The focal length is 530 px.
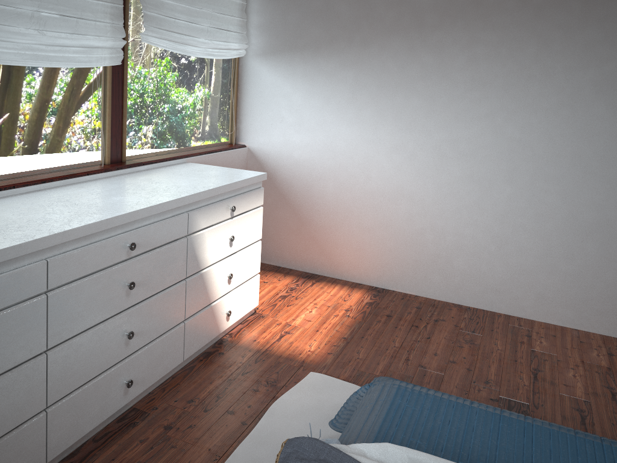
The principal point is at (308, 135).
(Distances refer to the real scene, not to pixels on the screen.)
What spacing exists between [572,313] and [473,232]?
2.47 ft

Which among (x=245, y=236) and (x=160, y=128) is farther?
(x=160, y=128)

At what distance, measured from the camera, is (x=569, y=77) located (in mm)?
3199

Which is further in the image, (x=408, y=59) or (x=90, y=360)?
(x=408, y=59)

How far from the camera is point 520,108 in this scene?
332 centimetres

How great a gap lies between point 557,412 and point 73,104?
2.76m

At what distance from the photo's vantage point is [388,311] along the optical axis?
3383 millimetres

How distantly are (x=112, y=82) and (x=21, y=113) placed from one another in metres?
0.58

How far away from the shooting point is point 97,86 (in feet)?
9.19

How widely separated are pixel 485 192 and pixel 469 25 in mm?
1093

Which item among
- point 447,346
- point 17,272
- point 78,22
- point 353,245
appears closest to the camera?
point 17,272

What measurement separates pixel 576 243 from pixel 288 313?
72.3 inches

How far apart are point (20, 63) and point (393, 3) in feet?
7.63

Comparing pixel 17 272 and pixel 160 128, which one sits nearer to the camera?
pixel 17 272

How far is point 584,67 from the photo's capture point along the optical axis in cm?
316

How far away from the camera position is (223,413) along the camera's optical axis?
7.45 ft

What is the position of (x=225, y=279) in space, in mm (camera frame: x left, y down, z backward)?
(451, 775, -2842)

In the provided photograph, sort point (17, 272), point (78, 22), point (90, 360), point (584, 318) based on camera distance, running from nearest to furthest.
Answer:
1. point (17, 272)
2. point (90, 360)
3. point (78, 22)
4. point (584, 318)

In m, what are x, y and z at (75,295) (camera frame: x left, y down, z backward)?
(0.84, 0.57, -1.89)

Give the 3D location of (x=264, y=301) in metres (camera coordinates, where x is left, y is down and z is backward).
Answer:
(0.29, 1.08, -3.45)

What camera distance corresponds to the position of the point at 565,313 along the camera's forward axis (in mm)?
3303

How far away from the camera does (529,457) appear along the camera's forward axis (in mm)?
1657

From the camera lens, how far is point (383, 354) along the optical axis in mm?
2845
